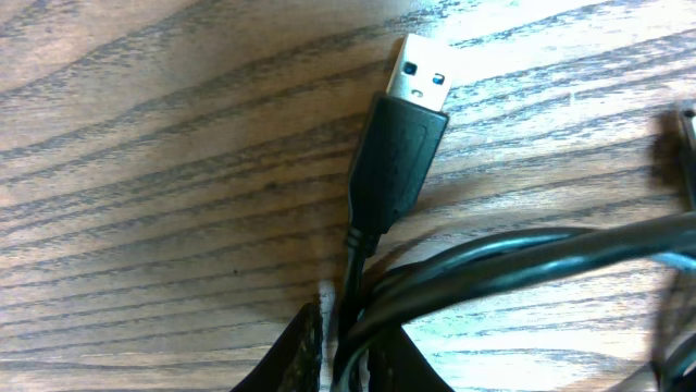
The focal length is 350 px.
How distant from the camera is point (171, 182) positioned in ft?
0.277

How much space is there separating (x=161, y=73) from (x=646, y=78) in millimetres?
105

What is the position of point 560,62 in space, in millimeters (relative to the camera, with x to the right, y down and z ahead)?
(45, -28, 74)

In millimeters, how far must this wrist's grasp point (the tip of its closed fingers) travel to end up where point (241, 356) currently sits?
33

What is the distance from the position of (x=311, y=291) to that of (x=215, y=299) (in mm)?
26

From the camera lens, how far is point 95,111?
0.079 m

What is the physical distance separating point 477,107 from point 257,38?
50mm

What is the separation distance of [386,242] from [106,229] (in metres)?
0.071

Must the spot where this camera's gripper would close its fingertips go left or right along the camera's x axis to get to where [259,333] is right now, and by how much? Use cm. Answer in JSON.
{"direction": "left", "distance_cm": 2.4}

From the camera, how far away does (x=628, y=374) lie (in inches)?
3.97

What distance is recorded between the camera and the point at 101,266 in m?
0.093

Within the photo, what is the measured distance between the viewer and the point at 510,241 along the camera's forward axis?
0.277 feet

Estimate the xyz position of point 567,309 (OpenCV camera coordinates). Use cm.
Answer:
(5.9, 3.0, 9.4)

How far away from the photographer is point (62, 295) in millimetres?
96

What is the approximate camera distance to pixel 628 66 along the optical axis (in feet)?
0.243

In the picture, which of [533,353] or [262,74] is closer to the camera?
[262,74]

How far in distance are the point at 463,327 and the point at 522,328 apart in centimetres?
1.6

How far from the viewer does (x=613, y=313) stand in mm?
94

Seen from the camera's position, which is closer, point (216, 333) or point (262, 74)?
point (262, 74)

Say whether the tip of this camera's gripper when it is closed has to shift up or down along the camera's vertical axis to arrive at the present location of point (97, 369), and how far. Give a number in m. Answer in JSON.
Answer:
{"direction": "down", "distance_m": 0.018}

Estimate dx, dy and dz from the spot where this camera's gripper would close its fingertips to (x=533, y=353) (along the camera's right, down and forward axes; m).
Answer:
(0.053, 0.011, 0.004)

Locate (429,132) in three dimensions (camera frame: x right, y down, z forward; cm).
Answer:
(1.7, -1.4, 7.5)

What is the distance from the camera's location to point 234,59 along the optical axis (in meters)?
0.075

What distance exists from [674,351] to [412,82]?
4.13 inches
